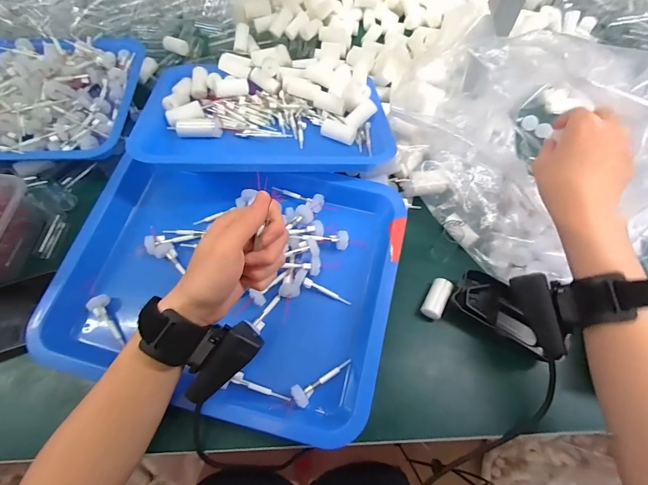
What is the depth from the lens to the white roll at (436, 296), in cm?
37.2
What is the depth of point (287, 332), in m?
0.345
